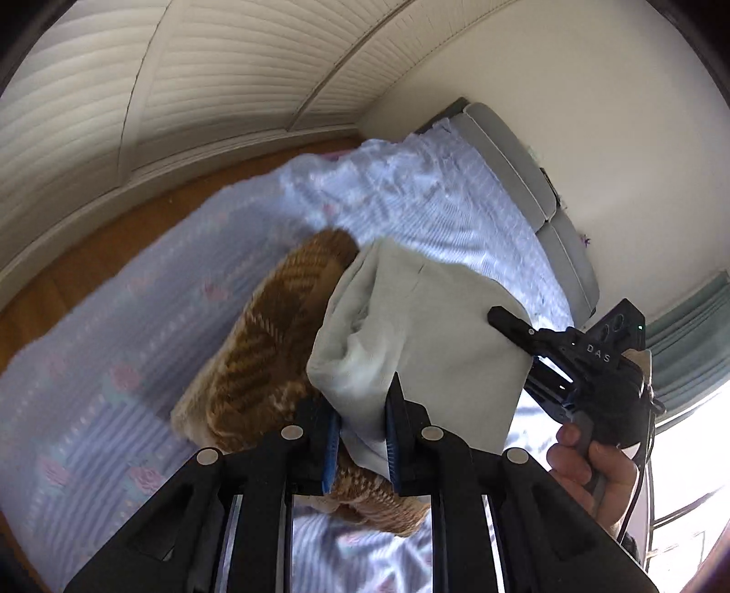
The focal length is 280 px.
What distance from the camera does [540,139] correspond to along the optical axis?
54.44 inches

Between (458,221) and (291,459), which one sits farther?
(458,221)

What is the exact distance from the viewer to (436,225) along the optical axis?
0.485 metres

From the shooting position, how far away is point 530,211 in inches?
57.90

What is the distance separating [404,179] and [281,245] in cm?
35.3

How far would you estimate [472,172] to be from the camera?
1134 millimetres

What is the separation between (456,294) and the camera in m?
0.201

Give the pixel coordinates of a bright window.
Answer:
(685, 434)

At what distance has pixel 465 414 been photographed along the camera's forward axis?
132mm

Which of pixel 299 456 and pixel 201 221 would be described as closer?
pixel 299 456

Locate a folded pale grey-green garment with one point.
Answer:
(424, 332)

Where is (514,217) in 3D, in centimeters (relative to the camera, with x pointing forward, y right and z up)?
(121.7, 78.2, 46.9)

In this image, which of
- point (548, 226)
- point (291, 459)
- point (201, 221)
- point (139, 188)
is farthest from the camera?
point (548, 226)

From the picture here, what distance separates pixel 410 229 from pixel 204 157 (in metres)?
0.816

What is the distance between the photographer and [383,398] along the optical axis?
100 millimetres

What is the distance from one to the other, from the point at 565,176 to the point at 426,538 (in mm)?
2241

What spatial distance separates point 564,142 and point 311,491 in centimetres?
228.1

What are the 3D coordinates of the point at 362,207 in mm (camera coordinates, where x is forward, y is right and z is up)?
(351, 2, 135)

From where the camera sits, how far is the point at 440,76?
1.360m

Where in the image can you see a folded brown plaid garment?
(274, 365)

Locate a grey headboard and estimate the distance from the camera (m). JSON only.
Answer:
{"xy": [525, 173], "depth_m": 1.399}
